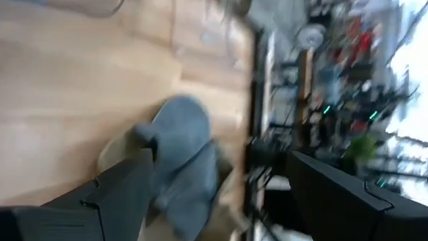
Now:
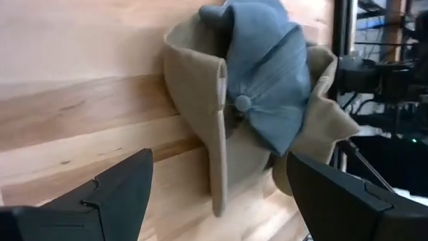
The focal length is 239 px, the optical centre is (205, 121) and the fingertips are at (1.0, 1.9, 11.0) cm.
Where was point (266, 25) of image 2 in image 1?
[183, 146]
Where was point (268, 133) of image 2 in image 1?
[181, 224]
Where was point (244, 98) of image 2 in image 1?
[163, 198]
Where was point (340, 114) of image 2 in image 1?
[233, 214]
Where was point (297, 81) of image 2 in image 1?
[205, 186]
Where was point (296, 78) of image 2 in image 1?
[205, 183]
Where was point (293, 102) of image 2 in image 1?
[201, 201]
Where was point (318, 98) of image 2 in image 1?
[218, 201]
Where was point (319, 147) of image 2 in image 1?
[221, 235]
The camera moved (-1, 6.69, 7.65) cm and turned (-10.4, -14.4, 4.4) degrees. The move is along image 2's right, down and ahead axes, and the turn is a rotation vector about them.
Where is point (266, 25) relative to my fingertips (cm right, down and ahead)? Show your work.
Same point in image 1: (183, 146)
Lens distortion: small
Corrected for the turn = (183, 146) rotated by (10.4, 14.4, -4.4) degrees = (244, 102)
Shift in y = 102 − 25 = 77 px
Pixels from centre = 102 − 121 = -19 px
Depth = (focal length × move down − pixels from centre × move ahead) ÷ shift = (239 × 6.69 − (-19) × 7.65) ÷ 77 = (1598.91 − (-145.35)) ÷ 77 = 1744.26 ÷ 77 = 22.7 cm
Right of the camera = (x − centre x) × depth ÷ focal length = (266 − 205) × 22.7 ÷ 239 = 5.8 cm
Down from the camera = (y − centre y) × depth ÷ focal length = (25 − 121) × 22.7 ÷ 239 = -9.1 cm
From the fingertips = (right, down, depth) − fingertips = (5.8, -9.1, 22.7) − (1.0, 1.9, 11.0) = (4.8, -11.0, 11.7) cm
Between the fingers? no
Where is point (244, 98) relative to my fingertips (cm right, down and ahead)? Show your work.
Same point in image 1: (163, 198)
Lens distortion: small
Corrected for the turn = (163, 198) rotated by (10.4, 14.4, -4.4) degrees = (228, 152)
Shift in y = 152 − 98 = 54 px
Pixels from centre = 152 − 121 = 31 px
Depth = (focal length × move down − pixels from centre × move ahead) ÷ shift = (239 × 6.69 − 31 × 7.65) ÷ 54 = (1598.91 − 237.15) ÷ 54 = 1361.76 ÷ 54 = 25.2 cm
Right of the camera = (x − centre x) × depth ÷ focal length = (244 − 205) × 25.2 ÷ 239 = 4.1 cm
Down from the camera = (y − centre y) × depth ÷ focal length = (98 − 121) × 25.2 ÷ 239 = -2.4 cm
From the fingertips = (right, down, depth) − fingertips = (4.1, -2.4, 25.2) − (1.0, 1.9, 11.0) = (3.1, -4.3, 14.2) cm
Between the fingers? no
